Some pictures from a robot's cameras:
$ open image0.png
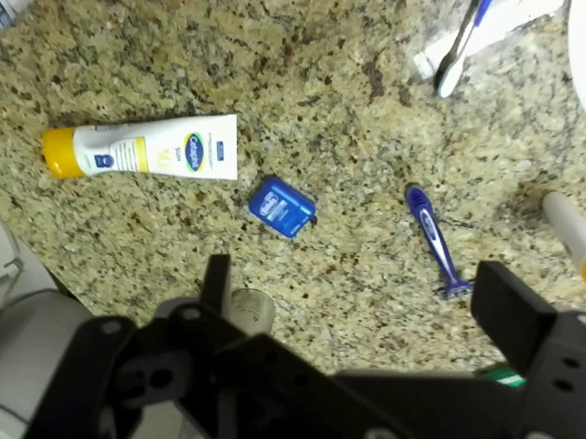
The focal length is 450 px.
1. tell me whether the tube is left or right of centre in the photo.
left
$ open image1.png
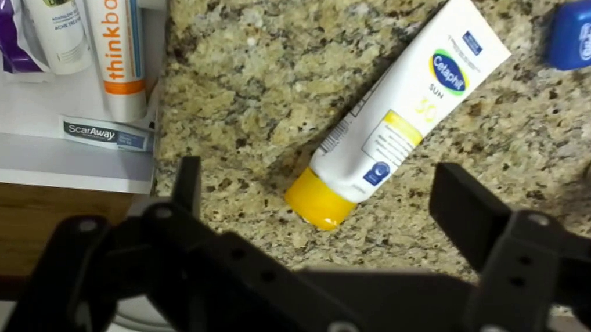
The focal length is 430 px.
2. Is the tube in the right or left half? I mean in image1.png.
right
